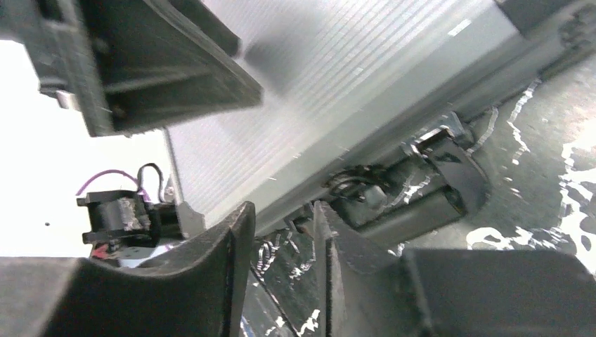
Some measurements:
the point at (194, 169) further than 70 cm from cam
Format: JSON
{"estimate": false}

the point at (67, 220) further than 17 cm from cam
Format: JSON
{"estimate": true}

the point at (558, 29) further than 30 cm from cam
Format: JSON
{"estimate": false}

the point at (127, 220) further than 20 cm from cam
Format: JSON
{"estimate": true}

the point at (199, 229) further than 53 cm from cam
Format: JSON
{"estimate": false}

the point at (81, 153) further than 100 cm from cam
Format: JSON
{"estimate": false}

